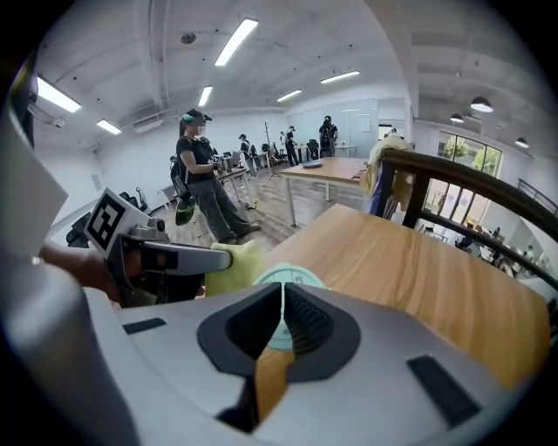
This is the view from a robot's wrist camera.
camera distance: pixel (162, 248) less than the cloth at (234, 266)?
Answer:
yes
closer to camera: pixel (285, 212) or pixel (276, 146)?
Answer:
pixel (285, 212)
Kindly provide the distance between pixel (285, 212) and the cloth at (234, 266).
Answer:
1.93 m
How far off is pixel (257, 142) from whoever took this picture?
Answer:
4.78 m
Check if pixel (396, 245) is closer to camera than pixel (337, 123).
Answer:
yes
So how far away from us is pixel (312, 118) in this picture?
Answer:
4.27 m
